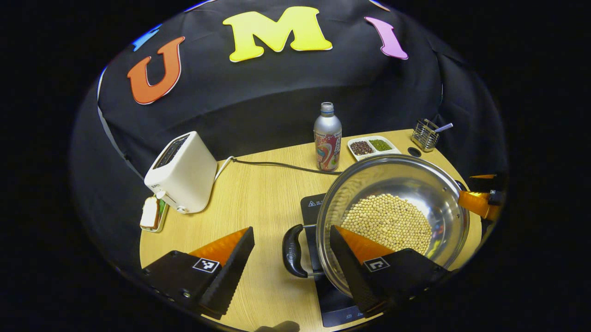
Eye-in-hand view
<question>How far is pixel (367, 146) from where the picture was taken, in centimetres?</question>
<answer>36.7 cm</answer>
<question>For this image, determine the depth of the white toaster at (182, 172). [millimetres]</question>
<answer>241 mm</answer>
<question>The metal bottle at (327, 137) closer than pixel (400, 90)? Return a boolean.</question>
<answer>true</answer>
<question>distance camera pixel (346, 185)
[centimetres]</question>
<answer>17.3 cm</answer>
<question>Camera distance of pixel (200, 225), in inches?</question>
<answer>10.1 in</answer>
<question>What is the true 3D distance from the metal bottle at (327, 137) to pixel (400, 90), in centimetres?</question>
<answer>50.5 cm</answer>
